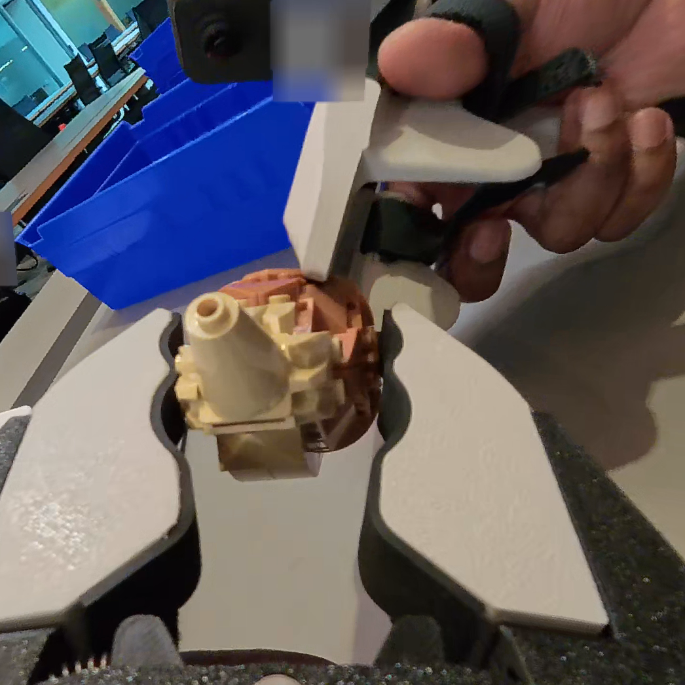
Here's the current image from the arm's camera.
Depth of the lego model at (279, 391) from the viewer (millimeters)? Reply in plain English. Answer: The distance from the camera to the lego model at (279, 391) is 99 mm.
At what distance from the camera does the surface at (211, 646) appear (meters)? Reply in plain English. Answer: Looking through the camera, the surface at (211, 646) is about 0.200 m away.
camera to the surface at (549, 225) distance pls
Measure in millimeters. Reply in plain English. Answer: The z-distance from the camera to the surface at (549, 225) is 195 mm.
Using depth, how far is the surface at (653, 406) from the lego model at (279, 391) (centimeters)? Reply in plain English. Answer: The 3D distance between the surface at (653, 406) and the lego model at (279, 391) comes to 14.7 cm.
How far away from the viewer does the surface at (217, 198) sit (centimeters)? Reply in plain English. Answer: The surface at (217, 198) lies at roughly 36.0 cm from the camera.
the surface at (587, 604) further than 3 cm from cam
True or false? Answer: True
